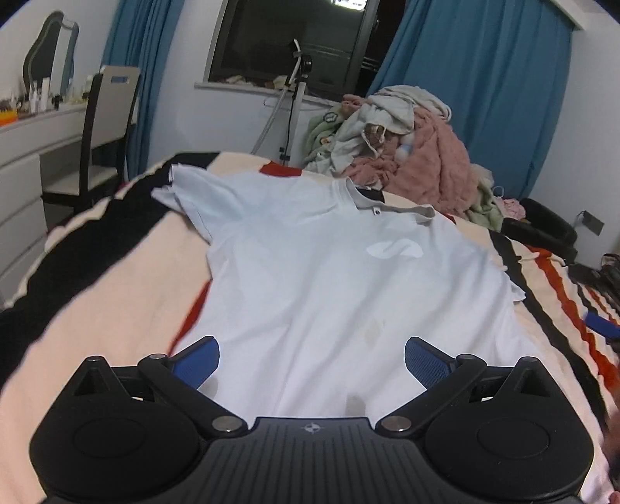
Which of the point at (324,221) and the point at (460,154) is at the front, depth-wise?
=> The point at (324,221).
What is the depth value of the point at (392,113)?
=> 1.144 meters.
How far away from the viewer does the point at (135,52) sit?
=> 1.134 meters.
